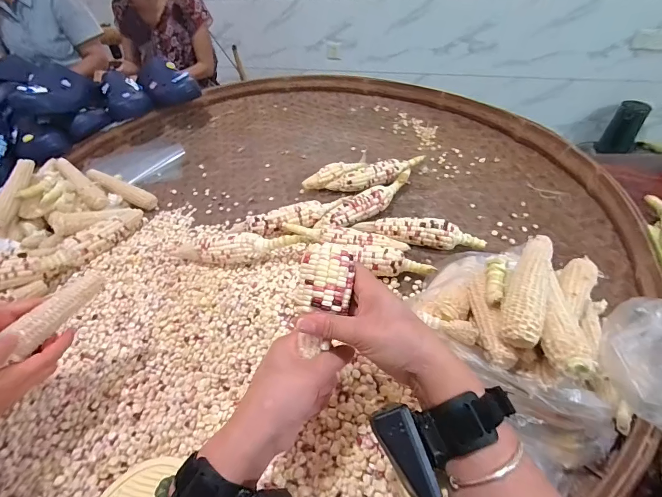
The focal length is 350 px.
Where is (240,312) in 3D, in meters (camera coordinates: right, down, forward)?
(-0.137, 0.096, 0.524)

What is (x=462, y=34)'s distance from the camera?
204.6cm

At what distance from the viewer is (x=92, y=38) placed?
155.5 cm

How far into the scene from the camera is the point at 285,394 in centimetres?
28.8

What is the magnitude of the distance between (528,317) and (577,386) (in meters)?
0.096

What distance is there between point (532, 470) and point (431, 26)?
237.0cm

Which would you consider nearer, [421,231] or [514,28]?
[421,231]

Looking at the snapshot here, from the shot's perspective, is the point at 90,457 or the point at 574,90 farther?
the point at 574,90

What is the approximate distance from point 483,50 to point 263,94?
64.47 inches

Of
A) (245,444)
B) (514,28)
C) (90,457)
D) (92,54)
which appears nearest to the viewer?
(245,444)

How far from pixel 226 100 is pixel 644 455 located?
123.1 centimetres

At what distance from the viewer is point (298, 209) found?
0.651 meters

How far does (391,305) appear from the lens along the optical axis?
299mm

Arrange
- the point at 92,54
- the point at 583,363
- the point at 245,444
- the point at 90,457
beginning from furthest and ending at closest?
the point at 92,54 → the point at 90,457 → the point at 583,363 → the point at 245,444

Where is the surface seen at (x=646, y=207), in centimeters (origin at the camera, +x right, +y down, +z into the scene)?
(58.5, -7.6, 65.6)

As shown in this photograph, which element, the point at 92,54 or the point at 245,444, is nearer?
the point at 245,444

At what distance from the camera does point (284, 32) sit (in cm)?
230.8

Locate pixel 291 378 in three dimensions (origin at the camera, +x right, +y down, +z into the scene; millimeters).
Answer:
(-33, 110, 293)

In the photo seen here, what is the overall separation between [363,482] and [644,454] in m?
0.260

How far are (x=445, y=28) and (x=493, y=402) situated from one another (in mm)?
2332

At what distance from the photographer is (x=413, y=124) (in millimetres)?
977

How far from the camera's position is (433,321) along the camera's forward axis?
407mm

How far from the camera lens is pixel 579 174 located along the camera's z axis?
2.206ft
